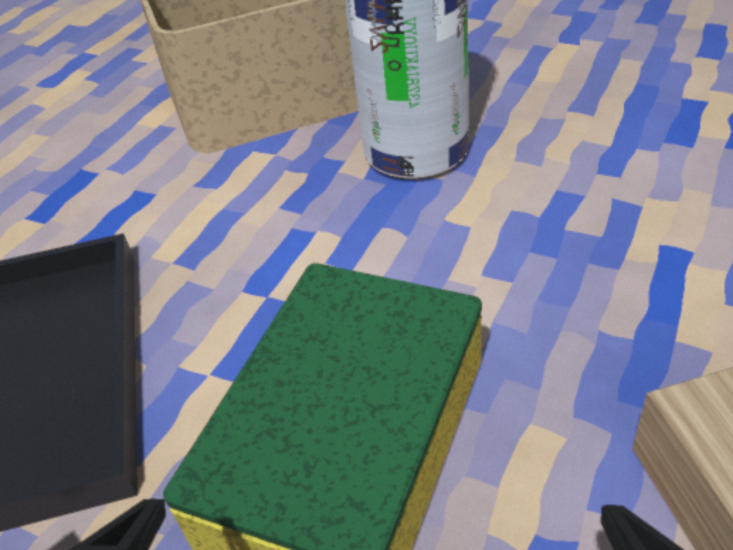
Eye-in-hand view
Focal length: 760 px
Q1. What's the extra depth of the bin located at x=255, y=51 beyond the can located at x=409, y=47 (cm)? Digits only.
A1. 5.9

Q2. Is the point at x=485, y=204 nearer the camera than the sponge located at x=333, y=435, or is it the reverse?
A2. sponge located at x=333, y=435

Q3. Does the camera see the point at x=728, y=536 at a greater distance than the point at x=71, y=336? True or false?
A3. False

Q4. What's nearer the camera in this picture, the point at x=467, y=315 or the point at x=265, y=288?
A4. point at x=467, y=315

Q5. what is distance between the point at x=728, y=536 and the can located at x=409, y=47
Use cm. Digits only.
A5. 21.6

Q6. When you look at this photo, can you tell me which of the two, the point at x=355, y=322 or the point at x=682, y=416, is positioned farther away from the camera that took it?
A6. point at x=355, y=322

